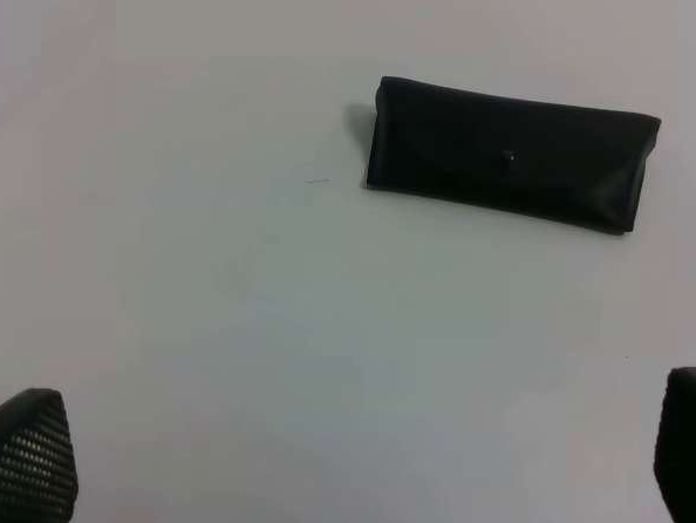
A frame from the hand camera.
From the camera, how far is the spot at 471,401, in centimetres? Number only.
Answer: 37.8
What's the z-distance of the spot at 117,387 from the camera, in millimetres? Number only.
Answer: 384
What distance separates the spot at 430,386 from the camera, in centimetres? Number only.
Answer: 38.3
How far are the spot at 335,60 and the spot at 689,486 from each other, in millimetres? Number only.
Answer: 438
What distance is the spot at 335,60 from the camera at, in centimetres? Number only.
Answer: 50.7
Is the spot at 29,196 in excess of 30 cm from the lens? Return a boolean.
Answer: True
